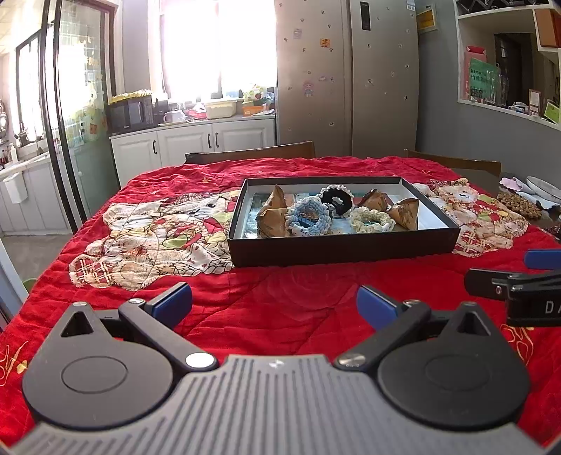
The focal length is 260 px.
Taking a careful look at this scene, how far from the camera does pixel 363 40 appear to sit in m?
1.19

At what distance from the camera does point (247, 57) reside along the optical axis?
1899 millimetres

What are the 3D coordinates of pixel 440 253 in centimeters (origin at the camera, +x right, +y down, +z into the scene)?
(23.2, 4.4, 31.6)

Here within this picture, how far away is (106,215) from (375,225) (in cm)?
47.9

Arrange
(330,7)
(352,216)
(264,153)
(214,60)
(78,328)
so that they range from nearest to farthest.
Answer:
(78,328) < (352,216) < (264,153) < (330,7) < (214,60)

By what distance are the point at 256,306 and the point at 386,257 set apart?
176mm

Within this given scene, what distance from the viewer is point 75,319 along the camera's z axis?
7.0 cm

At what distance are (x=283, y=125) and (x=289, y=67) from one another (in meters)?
0.35

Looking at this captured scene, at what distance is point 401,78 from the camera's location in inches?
51.20

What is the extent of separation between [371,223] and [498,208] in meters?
0.35

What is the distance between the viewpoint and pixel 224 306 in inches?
10.28

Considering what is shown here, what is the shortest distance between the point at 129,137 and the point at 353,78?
5.486 ft

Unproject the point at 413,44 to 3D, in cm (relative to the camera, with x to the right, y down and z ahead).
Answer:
(85.3, -111.9, 118.6)

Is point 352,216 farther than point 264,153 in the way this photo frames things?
No

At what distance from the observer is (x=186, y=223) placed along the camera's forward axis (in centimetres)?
42.5

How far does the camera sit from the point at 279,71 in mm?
1293

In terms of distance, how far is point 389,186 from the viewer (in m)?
0.49

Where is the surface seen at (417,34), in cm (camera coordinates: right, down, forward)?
(89.1, -119.1, 115.1)

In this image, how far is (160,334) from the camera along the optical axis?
0.234ft

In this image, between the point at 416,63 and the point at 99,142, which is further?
the point at 99,142

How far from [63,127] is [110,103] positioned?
0.52 meters

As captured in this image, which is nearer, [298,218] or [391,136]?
[298,218]

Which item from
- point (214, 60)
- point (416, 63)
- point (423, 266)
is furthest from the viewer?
point (214, 60)
